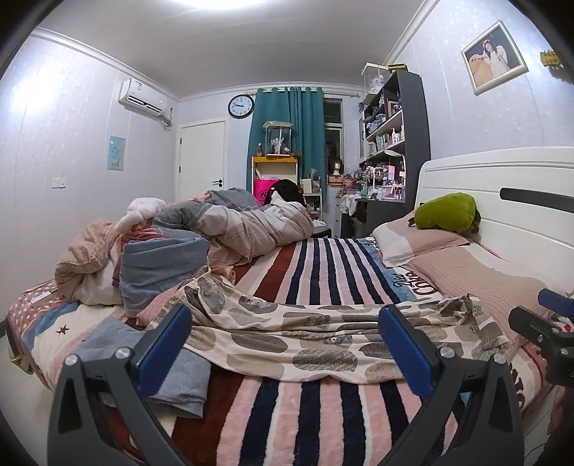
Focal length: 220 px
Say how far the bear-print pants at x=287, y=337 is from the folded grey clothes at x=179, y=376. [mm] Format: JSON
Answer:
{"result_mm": 252}
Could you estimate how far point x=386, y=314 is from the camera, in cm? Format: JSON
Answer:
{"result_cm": 11}
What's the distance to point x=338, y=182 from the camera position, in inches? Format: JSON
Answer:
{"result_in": 122}
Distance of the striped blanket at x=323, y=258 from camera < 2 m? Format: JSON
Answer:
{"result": true}
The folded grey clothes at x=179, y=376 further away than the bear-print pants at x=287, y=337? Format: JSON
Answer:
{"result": false}
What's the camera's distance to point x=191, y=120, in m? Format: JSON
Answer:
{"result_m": 3.04}
